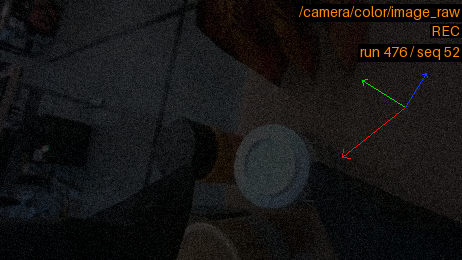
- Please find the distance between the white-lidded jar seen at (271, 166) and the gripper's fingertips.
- around 14 mm
